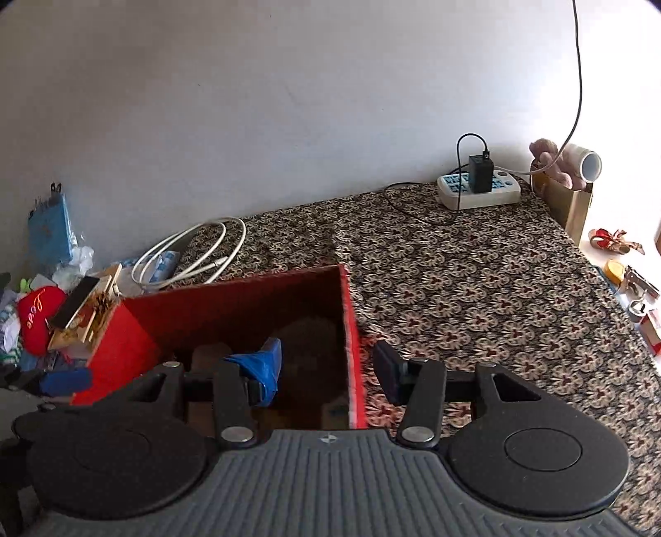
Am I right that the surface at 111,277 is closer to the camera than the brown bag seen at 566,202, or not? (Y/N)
N
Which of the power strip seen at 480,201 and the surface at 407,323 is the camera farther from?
The power strip seen at 480,201, I'd say.
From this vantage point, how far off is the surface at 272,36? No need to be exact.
Depth: 45cm.
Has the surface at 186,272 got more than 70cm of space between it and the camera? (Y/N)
N
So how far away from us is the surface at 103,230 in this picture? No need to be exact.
Estimated at 67cm.
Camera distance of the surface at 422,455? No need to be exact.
The depth is 5cm.
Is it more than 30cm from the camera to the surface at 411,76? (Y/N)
Y
